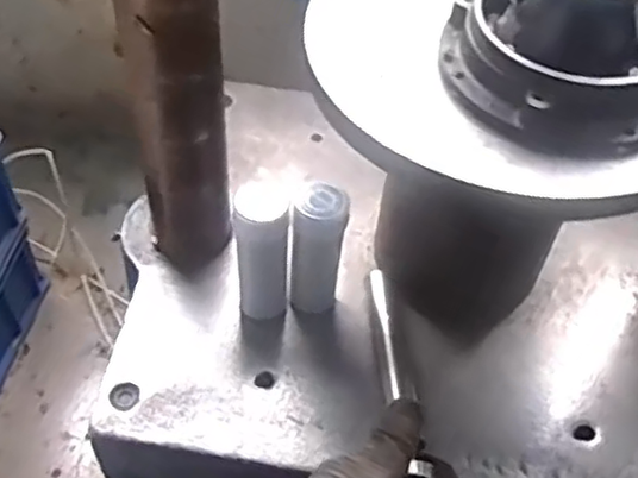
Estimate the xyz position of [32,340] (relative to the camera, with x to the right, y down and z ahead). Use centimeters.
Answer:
(-39.6, 14.0, 105.6)

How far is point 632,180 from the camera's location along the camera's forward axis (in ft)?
1.429

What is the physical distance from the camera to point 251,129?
727 millimetres

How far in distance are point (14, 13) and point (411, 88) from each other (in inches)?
36.08

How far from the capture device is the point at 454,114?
18.11 inches

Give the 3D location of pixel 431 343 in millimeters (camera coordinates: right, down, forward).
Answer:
(82, 78, 595)

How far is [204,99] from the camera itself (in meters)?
0.517

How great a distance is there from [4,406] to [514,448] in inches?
27.86

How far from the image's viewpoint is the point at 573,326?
0.617 meters

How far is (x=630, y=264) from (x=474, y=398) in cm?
18.3

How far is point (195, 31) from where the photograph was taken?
47.5cm

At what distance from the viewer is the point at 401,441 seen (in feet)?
1.545

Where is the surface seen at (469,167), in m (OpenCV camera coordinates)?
(0.080, -0.039, 0.437)

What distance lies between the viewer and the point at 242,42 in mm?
1216

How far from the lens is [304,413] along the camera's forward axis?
0.556 meters

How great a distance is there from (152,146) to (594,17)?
0.939 ft
